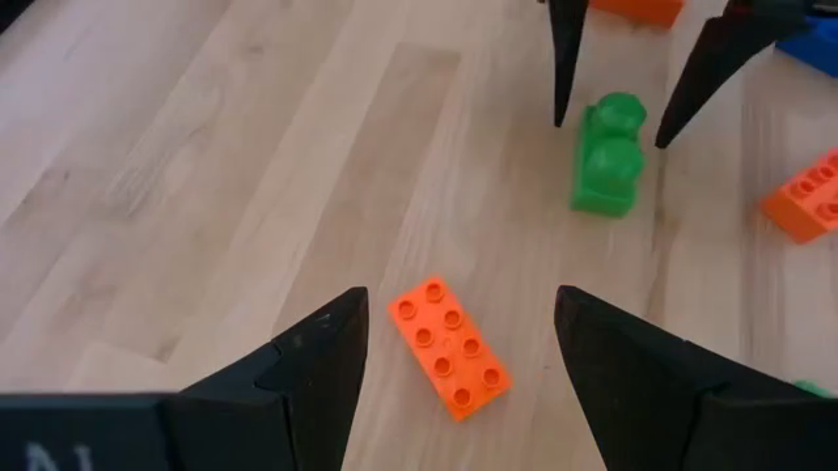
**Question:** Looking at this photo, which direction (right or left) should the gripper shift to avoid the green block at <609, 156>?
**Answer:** left

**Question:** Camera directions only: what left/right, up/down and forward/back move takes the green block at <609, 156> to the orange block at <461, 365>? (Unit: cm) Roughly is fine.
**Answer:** left: 8 cm, down: 10 cm, back: 2 cm

